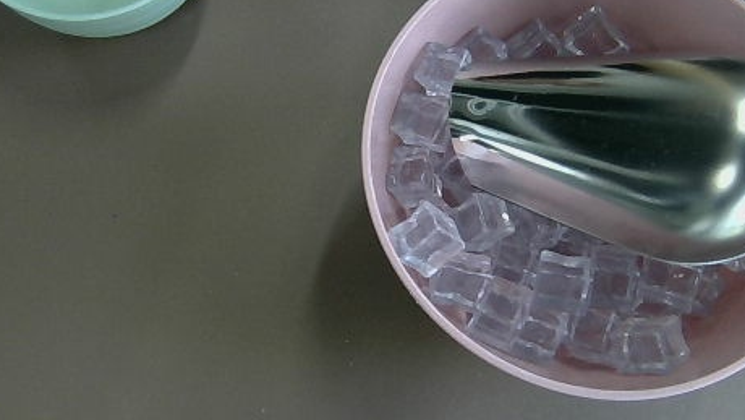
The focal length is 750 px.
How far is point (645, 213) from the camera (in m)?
0.301
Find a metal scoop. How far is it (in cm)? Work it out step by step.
Pixel: (682, 161)
Endpoints: (665, 61), (671, 260)
Size in the image = sqrt((671 - 665)^2 + (260 - 61)^2) = 199 px
Actual size ≈ 8.2 cm
Depth = focal length * actual size / size in the image = 750 * 8.2 / 199 = 30.9 cm
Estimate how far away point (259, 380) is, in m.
0.376
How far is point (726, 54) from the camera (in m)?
0.343
